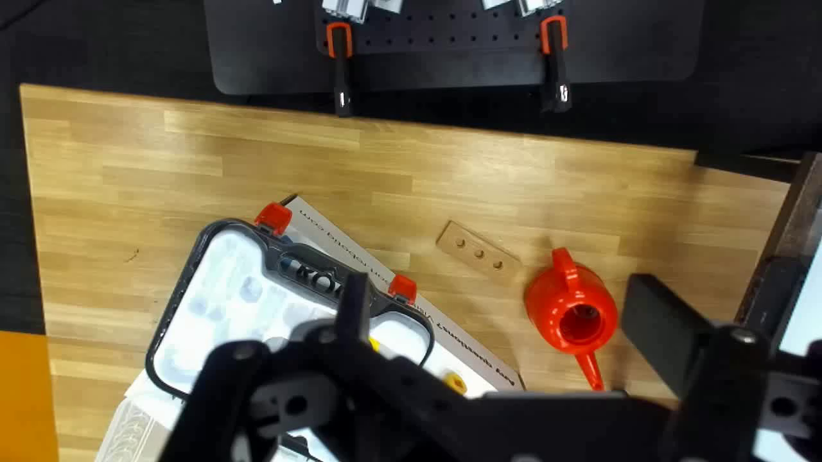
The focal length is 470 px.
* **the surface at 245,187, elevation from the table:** 0.0 cm.
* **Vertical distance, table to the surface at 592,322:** 7.2 cm.
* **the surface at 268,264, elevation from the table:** 15.2 cm.
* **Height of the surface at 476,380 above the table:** 11.3 cm.
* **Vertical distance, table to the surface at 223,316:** 15.2 cm.
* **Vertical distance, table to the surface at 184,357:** 15.2 cm.
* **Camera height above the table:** 62.9 cm.
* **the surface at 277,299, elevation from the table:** 15.6 cm.
